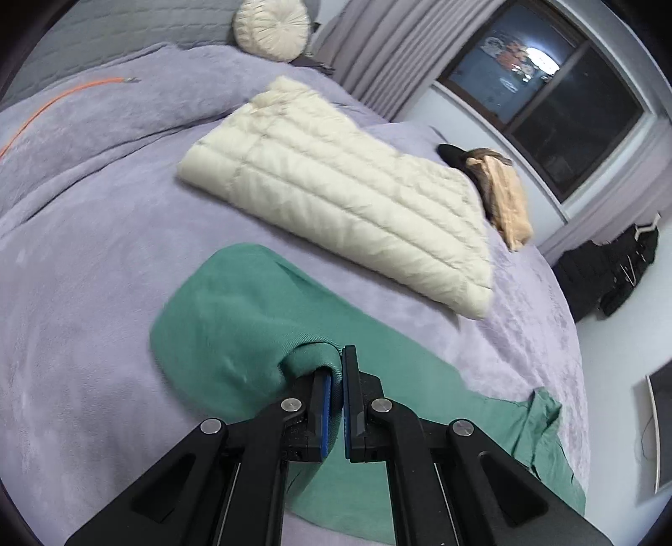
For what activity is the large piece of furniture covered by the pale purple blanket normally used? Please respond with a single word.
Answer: Sleeping
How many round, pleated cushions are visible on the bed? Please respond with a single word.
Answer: One
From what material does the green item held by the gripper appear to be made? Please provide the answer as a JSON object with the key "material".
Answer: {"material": "fabric"}
Find the depth of pixel 441,96. (Unit: inches) A rough figure will do.
Answer: 51in.
Identify the one closer to the camera: pixel 531,350 or the cream quilted jacket at 337,188.
Answer: The cream quilted jacket at 337,188.
How far away does pixel 459,363 sit from the point where this was shot in inches? A rough figure will do.
Answer: 13in.
